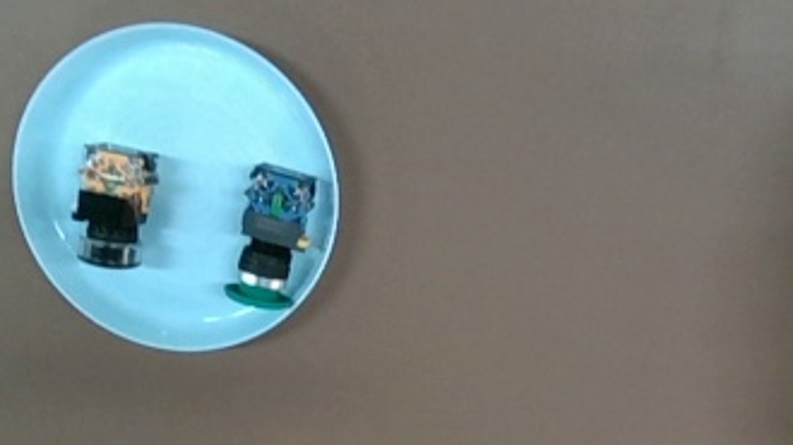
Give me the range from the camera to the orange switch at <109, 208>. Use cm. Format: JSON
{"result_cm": 51.4}
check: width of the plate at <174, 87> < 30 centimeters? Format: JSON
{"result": true}
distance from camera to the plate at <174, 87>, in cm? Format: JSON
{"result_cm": 52.2}
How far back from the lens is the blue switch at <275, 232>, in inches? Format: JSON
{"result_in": 20.4}
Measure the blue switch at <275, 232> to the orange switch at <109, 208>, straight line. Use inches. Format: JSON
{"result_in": 3.6}
